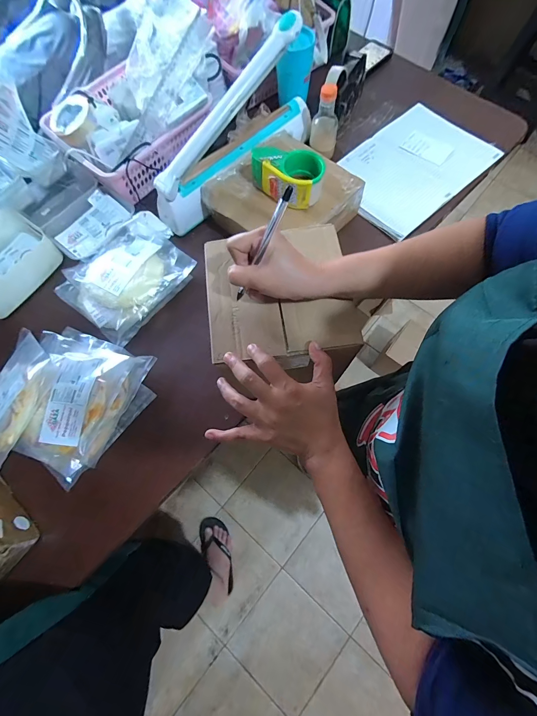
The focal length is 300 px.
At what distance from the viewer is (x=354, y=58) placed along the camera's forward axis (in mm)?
713

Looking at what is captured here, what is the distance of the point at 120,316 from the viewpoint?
587 mm

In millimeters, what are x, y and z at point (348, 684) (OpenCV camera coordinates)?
(268, 1092, 1013)

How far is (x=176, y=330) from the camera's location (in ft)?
2.188

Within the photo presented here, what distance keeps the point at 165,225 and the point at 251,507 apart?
1014 millimetres

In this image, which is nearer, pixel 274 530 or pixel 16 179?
pixel 16 179

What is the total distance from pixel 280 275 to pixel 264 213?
336mm

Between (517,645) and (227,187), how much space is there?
2.268ft

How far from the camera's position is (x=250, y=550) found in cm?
110.6

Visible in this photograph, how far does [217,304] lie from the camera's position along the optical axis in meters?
0.376

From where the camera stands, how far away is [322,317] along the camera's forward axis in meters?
0.365

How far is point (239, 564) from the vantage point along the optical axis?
1072mm

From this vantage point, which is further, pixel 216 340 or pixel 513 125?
pixel 513 125

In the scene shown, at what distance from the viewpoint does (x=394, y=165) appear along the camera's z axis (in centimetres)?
69.6

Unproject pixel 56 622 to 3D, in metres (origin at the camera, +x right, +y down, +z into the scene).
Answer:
(-0.284, 0.355, 0.406)

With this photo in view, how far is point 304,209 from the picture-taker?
1.920 feet

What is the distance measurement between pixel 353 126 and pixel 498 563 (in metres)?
0.905

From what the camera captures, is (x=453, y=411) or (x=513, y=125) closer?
(x=453, y=411)

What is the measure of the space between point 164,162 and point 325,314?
57.4cm

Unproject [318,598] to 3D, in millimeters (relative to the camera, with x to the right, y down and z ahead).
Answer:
(174, 839, 1058)

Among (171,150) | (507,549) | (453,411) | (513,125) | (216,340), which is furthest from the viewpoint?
(513,125)

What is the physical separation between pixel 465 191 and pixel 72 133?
0.856m

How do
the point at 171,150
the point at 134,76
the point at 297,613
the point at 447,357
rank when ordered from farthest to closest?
1. the point at 297,613
2. the point at 171,150
3. the point at 134,76
4. the point at 447,357
